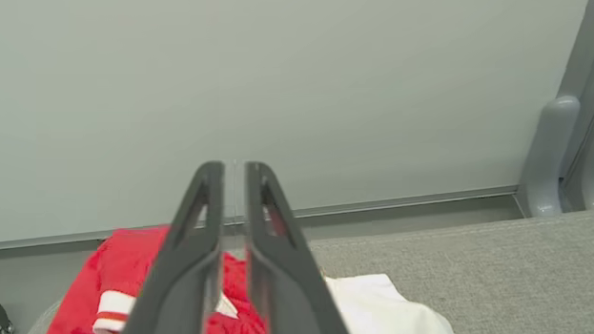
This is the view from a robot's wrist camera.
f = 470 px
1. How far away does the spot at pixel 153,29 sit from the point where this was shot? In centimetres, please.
Its depth is about 46.2 cm.
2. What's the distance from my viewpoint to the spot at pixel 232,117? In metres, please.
Approximately 0.557 m.
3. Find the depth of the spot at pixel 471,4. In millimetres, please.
It's about 476 mm away.
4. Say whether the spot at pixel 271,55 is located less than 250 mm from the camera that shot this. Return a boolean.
false
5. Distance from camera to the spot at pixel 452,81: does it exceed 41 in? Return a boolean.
false
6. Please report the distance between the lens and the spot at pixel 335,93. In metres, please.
Roughly 0.541 m.
